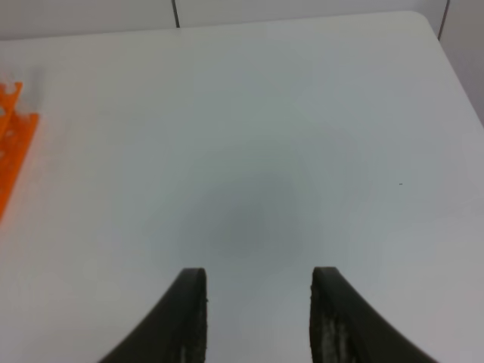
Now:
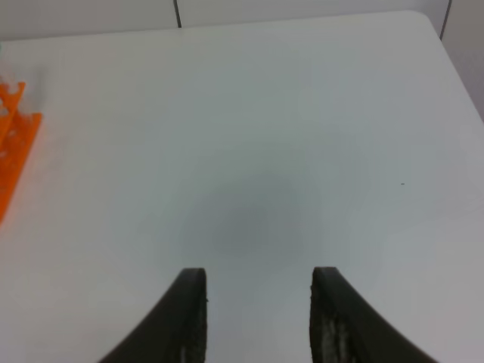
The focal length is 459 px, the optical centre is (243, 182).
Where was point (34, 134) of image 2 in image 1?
[32, 134]
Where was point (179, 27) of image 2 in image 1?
[177, 27]
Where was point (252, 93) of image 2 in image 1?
[250, 93]
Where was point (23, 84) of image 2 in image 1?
[20, 84]
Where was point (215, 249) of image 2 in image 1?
[215, 250]
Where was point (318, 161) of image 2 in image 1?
[317, 161]
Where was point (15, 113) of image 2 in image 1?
[12, 113]
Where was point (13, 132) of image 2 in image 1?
[11, 132]
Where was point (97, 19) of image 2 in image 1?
[95, 18]
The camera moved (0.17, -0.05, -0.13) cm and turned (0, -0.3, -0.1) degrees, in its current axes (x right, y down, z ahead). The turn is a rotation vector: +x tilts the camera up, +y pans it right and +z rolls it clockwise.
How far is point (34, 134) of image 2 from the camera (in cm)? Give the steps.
Match in image 1: (32, 134)
Lens distortion: small
With the camera's turn undone = (32, 134) rotated by (0, 0.3, 0.1) degrees = (35, 134)
Disparity in x = 35 - 34 = 1 px, too small to triangulate
Depth by eye ≈ 54.7 cm
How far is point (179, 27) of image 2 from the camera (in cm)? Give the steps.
Match in image 1: (177, 27)
Lens distortion: small
With the camera's turn undone = (177, 27) rotated by (0, 0.3, 0.1) degrees = (180, 27)
Disparity in x = 180 - 179 = 1 px, too small to triangulate
Depth by eye ≈ 68.7 cm
